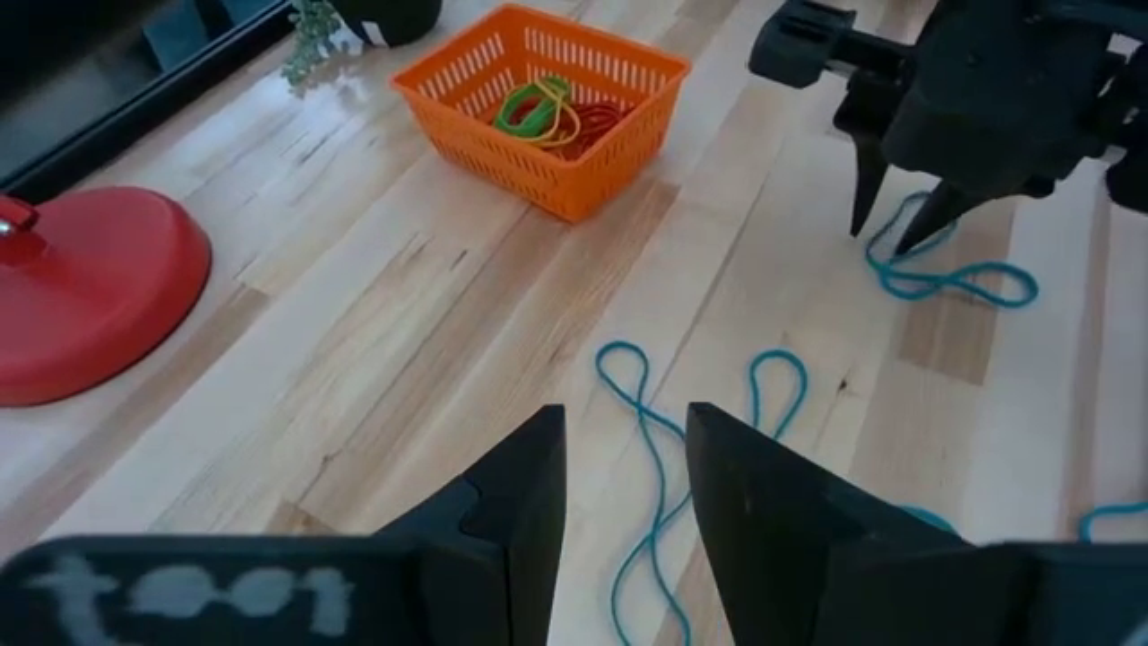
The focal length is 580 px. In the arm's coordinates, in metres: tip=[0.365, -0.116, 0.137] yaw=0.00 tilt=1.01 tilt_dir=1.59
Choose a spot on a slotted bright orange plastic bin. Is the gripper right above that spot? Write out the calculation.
Slotted bright orange plastic bin: at (524, 43)
Where the gripper would land: (619, 606)
Gap right in the picture ≈ -0.050 m
Gap up in the picture ≈ 0.352 m
Picture right, in the arm's axes = (cos(yaw), sin(yaw)) = (cos(0.00), sin(0.00)) = (1.000, 0.000)
Picture up, in the arm's axes = (-sin(yaw), cos(yaw)) = (0.000, 1.000)
Move = gap right × picture right + gap up × picture up = -0.050 × (1.000, 0.000) + 0.352 × (0.000, 1.000) = (-0.050, 0.352) m
Goal = tip + move = (0.365, -0.116) + (-0.050, 0.352) = (0.315, 0.236) m
Length of the move = √((-0.050)² + 0.352²) = 0.356 m
Lined up (within 0.02 m)? 0.356 ≥ 0.02, so no
